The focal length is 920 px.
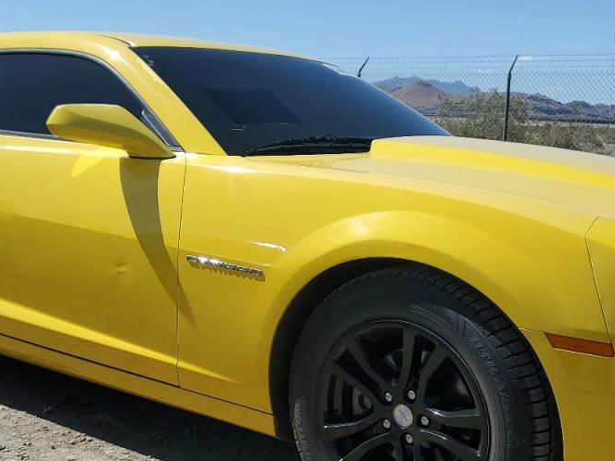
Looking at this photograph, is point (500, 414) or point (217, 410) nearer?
point (500, 414)

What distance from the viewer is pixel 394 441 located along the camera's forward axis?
100 inches

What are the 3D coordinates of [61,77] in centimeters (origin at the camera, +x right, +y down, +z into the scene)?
(-93, -58, 354)

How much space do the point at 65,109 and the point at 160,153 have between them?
0.32m

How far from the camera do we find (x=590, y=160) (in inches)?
122

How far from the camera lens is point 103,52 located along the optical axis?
3422 millimetres

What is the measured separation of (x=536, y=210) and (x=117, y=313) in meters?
1.45

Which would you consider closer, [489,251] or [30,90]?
[489,251]

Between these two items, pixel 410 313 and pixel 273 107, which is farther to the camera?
pixel 273 107

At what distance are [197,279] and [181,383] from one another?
1.22 feet

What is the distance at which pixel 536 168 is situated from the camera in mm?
2892

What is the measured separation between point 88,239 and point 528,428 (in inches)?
62.5

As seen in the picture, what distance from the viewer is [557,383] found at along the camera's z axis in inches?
88.2

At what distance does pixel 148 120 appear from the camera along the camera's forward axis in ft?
10.4

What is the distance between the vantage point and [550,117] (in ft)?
53.7

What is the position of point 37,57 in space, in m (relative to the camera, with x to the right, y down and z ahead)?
(-1.06, -0.68, 3.66)

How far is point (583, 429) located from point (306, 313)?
2.90ft

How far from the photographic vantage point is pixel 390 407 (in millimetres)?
2559

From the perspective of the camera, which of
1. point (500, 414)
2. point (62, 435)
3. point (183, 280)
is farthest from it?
point (62, 435)

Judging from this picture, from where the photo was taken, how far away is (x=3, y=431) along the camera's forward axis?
345cm

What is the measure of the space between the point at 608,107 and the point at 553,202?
13.2 m

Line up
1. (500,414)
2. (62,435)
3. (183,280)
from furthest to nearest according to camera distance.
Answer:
(62,435), (183,280), (500,414)

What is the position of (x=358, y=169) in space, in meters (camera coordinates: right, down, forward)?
(0.15, -0.18, 2.78)
